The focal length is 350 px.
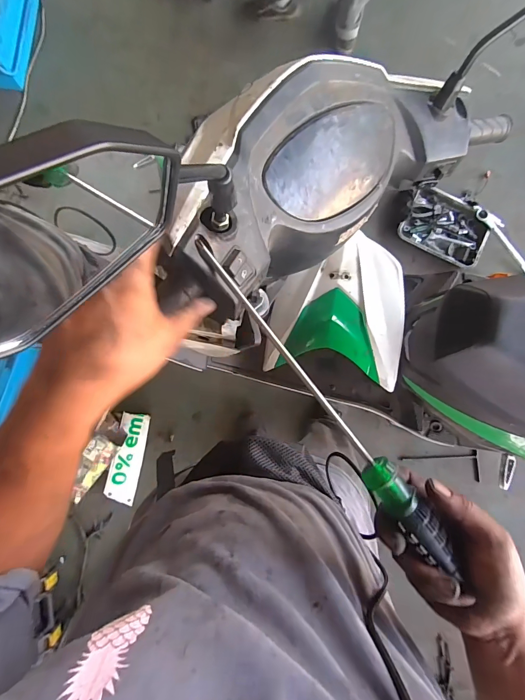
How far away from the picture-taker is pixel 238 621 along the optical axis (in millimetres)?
235

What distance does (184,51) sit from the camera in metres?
1.480

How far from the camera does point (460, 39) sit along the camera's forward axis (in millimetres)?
1775

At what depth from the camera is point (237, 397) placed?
135.5 cm

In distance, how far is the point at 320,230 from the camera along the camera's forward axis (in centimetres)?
38.3

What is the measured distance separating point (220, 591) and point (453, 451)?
138.8cm

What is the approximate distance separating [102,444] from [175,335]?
110.1cm

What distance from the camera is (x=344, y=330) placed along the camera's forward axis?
0.917 m

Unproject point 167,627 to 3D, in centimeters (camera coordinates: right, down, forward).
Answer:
(-6.0, 17.4, 22.6)

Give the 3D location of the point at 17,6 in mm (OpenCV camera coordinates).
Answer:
(-946, -1333, 1340)

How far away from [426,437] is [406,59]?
1.602 meters

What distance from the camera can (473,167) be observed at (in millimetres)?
1457

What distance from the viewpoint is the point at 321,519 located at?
1.220ft

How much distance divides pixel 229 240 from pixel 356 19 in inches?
66.69

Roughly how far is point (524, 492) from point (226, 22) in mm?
2316

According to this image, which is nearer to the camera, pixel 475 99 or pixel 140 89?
pixel 140 89

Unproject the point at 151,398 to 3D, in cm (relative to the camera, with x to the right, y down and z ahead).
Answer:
(-42.2, 18.3, 135.0)

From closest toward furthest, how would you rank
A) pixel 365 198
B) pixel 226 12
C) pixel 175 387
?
1. pixel 365 198
2. pixel 175 387
3. pixel 226 12

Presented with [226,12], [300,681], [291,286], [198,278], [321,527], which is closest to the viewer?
[300,681]

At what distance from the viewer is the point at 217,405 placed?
1.358m

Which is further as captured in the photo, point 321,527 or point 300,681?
point 321,527

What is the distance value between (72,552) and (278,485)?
1.245 metres

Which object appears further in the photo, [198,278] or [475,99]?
[475,99]
